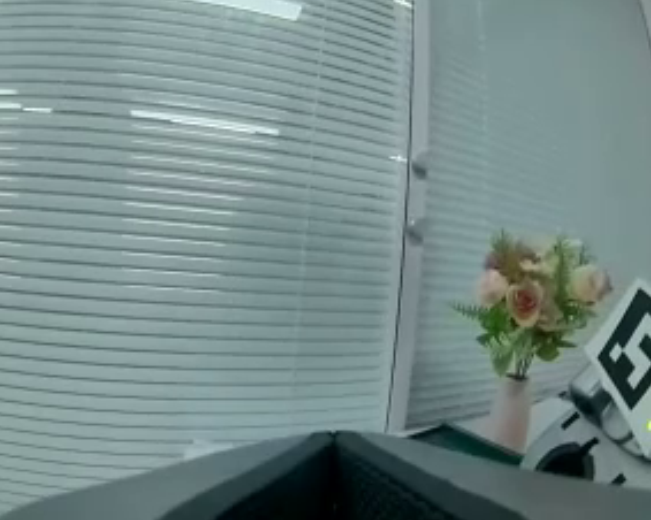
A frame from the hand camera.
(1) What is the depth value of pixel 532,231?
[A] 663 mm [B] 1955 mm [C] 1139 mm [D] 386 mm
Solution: [A] 663 mm
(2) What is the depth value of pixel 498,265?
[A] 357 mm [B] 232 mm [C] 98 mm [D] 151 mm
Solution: [A] 357 mm
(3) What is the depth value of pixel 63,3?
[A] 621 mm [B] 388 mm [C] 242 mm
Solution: [B] 388 mm
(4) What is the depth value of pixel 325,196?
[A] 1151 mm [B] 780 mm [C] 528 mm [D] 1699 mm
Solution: [C] 528 mm
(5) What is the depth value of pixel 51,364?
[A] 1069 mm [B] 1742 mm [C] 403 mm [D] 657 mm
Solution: [C] 403 mm
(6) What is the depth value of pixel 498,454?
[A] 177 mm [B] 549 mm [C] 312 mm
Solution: [C] 312 mm
